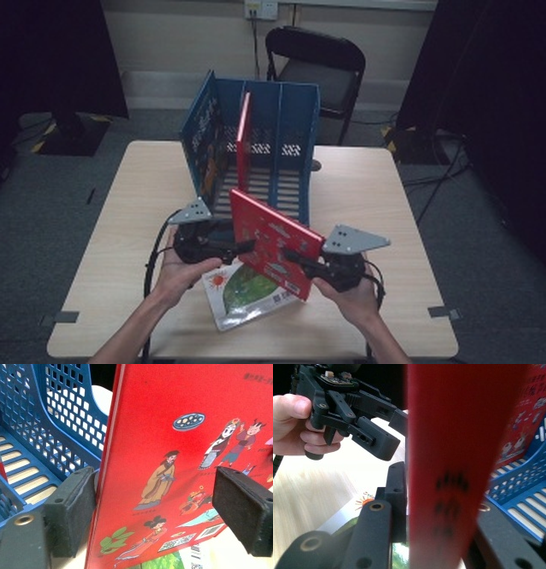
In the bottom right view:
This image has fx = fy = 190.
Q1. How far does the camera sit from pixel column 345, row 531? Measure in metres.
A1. 0.067 metres

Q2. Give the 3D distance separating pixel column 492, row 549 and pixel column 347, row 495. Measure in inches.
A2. 12.1 inches

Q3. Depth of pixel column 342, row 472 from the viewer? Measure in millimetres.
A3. 376 millimetres

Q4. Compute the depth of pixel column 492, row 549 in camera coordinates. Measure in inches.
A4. 2.2 inches

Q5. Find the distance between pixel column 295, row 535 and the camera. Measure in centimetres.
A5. 26.4 centimetres

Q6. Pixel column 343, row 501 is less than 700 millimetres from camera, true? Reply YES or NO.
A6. YES

